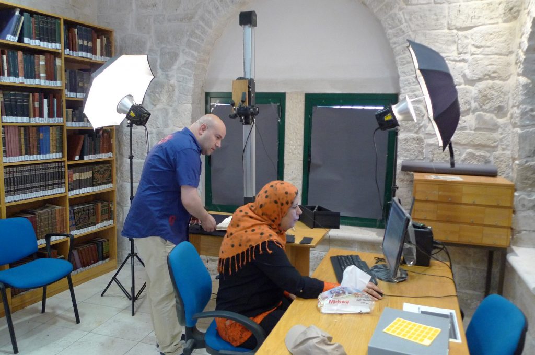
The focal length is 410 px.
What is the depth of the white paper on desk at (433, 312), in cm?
186.7
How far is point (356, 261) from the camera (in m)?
2.486
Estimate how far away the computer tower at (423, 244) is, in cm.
249.8
